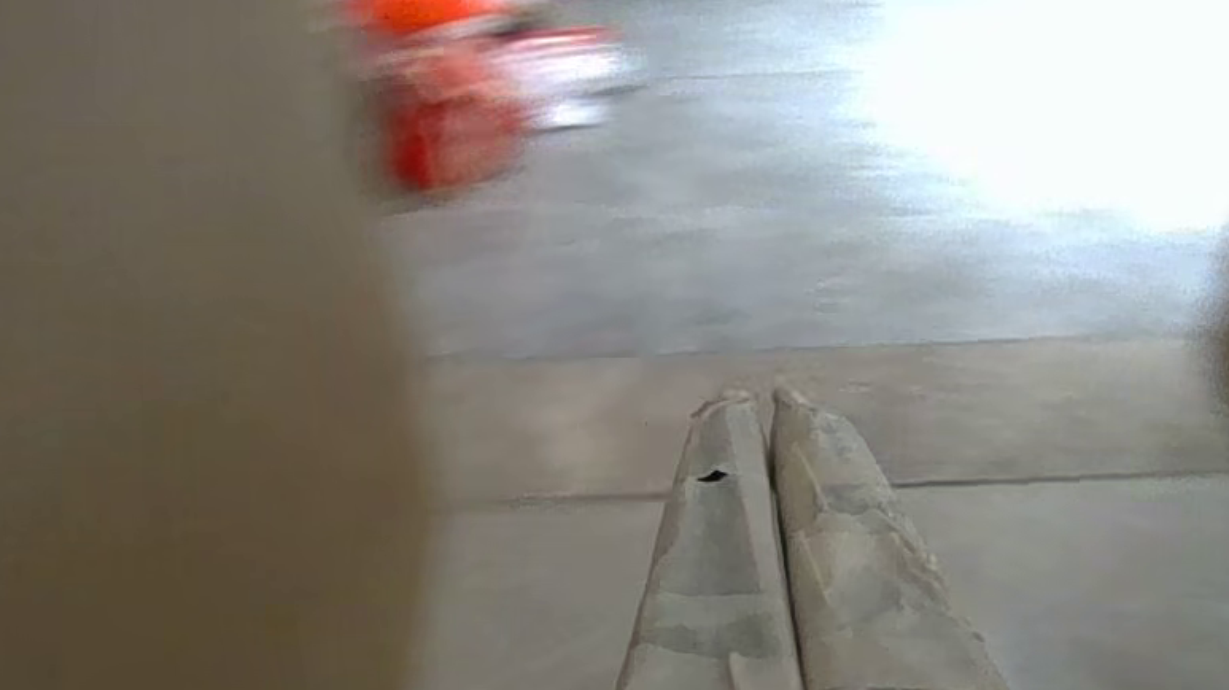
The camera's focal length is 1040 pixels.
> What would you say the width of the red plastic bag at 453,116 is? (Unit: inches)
8.4
